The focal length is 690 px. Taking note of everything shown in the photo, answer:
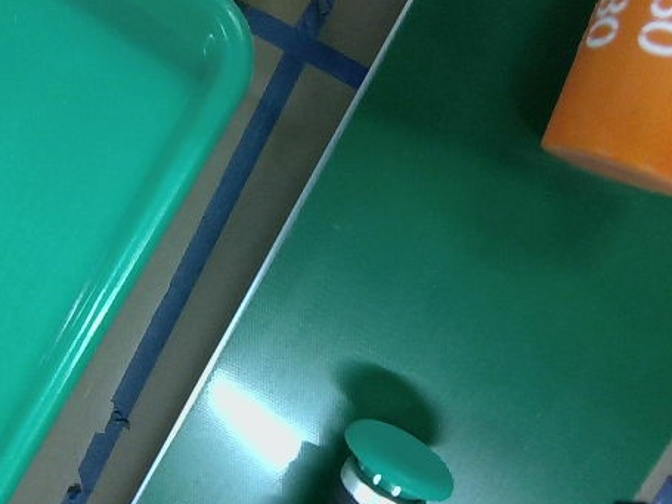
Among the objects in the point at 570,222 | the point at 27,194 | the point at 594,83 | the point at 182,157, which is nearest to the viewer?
the point at 594,83

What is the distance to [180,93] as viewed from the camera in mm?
285

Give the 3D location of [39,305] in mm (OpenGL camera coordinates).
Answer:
(-127, -23, -296)

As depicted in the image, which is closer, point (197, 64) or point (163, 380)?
point (197, 64)

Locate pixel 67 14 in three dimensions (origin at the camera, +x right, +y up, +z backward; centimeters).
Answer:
(-10.8, 9.6, -28.1)

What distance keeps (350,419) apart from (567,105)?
12.1 cm

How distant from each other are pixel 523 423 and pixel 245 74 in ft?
0.540

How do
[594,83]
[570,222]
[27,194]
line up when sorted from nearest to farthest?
[594,83] < [570,222] < [27,194]

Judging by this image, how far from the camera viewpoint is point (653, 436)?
0.228m

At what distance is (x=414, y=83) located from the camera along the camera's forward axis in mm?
218

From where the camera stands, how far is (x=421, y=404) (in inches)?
9.06

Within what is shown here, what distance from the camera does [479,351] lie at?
8.96 inches

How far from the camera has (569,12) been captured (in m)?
0.215

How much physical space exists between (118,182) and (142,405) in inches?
3.86

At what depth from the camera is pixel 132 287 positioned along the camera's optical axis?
0.907ft

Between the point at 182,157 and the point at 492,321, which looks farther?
the point at 182,157

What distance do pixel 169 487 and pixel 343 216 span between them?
11.1 cm

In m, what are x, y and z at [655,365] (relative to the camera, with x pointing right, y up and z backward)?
(0.106, -0.038, -0.225)

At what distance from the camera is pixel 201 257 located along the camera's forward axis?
29.5 cm

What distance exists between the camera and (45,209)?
291 mm

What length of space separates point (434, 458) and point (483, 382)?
0.099 feet

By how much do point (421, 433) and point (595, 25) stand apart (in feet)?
0.450

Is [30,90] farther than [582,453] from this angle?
Yes
